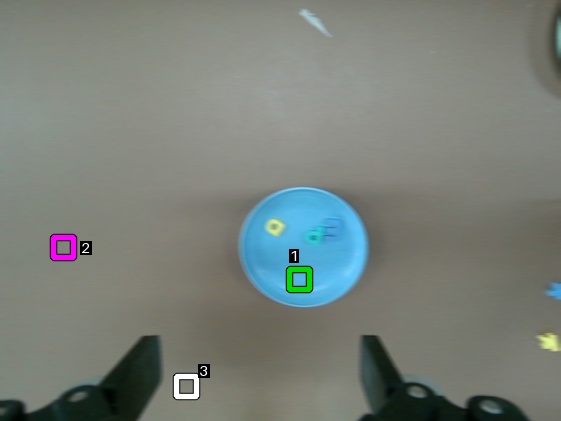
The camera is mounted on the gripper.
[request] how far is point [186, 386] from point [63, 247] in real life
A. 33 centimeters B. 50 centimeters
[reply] A. 33 centimeters
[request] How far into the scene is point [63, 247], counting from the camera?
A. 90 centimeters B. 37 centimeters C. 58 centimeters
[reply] C. 58 centimeters
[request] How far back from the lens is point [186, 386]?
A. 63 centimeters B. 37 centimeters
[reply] A. 63 centimeters
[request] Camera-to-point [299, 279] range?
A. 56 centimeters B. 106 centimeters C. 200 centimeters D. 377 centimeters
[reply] A. 56 centimeters
